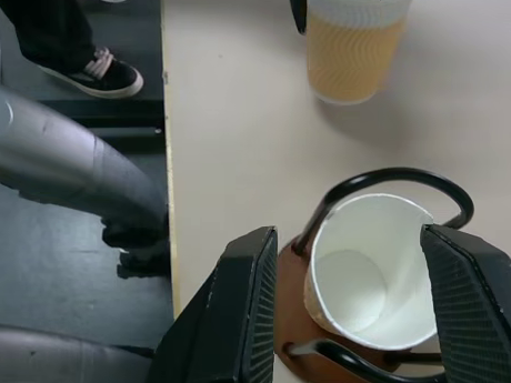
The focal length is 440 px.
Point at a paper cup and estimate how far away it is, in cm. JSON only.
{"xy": [357, 19], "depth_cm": 26.0}
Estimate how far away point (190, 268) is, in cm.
29.1
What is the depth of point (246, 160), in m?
0.323
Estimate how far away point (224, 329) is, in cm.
6.5
